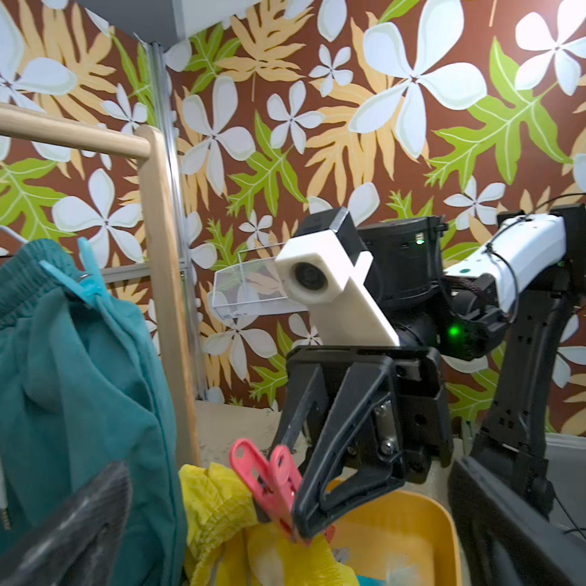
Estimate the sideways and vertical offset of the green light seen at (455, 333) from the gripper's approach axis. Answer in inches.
right: 5.4 inches; down: 2.6 inches

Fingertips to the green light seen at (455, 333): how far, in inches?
8.9 inches

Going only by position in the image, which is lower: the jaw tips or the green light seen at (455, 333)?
the jaw tips

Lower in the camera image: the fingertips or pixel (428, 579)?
pixel (428, 579)

